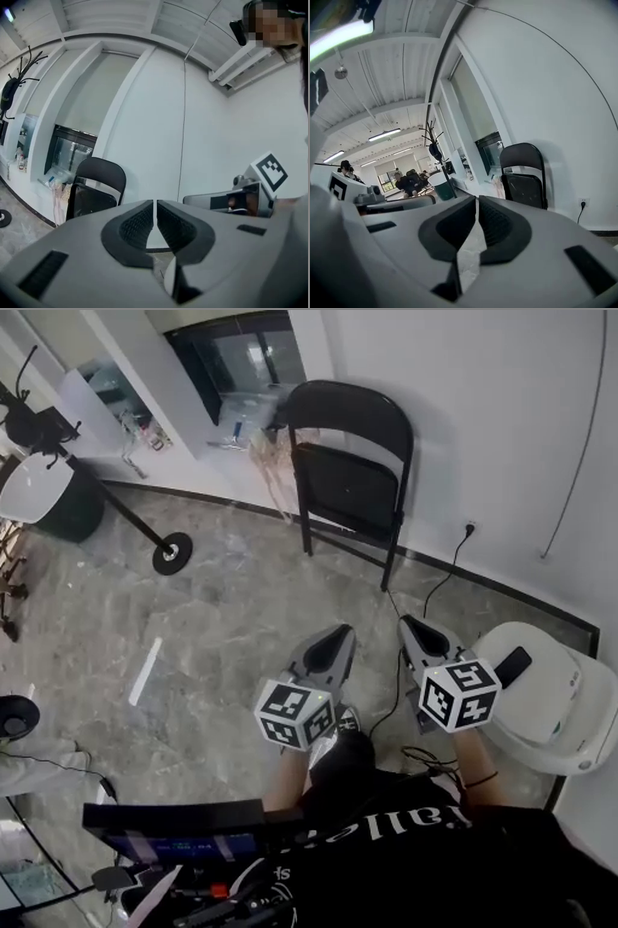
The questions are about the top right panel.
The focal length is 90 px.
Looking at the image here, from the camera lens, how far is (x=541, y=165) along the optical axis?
46.9 cm

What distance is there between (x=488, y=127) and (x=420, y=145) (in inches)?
195.51

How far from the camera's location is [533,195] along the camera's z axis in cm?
55.2

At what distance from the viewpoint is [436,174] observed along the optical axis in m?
3.349

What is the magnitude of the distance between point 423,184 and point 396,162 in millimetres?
2863

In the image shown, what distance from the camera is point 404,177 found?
2938mm

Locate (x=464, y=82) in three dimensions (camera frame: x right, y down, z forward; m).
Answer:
(-0.028, -1.136, 1.232)

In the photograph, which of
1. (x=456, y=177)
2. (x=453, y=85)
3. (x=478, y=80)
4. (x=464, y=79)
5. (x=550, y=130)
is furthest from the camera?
(x=456, y=177)

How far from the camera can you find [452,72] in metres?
1.351

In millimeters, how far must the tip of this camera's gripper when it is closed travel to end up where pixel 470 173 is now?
1810

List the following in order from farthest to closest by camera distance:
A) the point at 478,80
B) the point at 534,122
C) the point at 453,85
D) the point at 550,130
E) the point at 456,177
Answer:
the point at 456,177
the point at 453,85
the point at 478,80
the point at 534,122
the point at 550,130

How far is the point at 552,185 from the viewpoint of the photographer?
1.685ft

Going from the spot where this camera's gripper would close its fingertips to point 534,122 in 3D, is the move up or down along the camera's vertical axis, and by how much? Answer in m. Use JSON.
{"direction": "up", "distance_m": 0.284}

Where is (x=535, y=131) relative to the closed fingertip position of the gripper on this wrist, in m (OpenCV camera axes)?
(0.513, -0.220, 0.429)

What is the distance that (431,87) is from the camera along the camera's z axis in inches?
71.91

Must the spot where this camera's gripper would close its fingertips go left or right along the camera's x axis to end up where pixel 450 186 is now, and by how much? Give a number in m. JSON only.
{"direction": "left", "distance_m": 0.246}

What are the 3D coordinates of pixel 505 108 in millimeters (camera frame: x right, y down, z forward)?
(353, -408, 690)

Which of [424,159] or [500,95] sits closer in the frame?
[500,95]

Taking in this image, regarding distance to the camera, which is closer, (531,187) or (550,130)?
(550,130)

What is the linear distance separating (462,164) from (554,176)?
81.60 inches

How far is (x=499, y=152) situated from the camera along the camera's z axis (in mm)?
1328

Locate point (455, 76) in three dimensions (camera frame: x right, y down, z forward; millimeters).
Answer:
(-191, -1403, 1350)

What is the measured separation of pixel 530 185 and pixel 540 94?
67.2cm

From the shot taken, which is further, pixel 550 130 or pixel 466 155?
pixel 466 155

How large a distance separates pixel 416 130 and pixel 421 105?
64.92 inches

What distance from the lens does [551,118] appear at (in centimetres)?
40.2

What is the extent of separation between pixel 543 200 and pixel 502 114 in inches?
30.97
